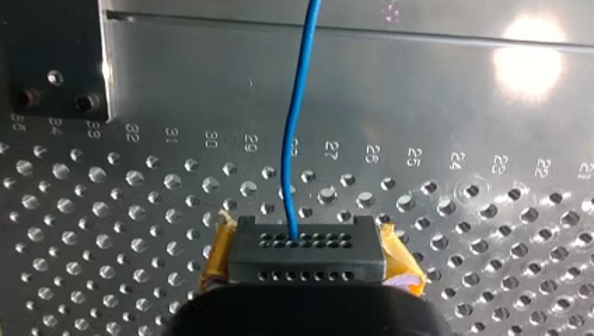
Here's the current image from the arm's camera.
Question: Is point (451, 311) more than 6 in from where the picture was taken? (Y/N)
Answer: Y

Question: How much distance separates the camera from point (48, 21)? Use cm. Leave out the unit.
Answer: 19.3

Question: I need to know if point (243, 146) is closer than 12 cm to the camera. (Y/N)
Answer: N

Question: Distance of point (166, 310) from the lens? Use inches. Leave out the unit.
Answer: 9.8

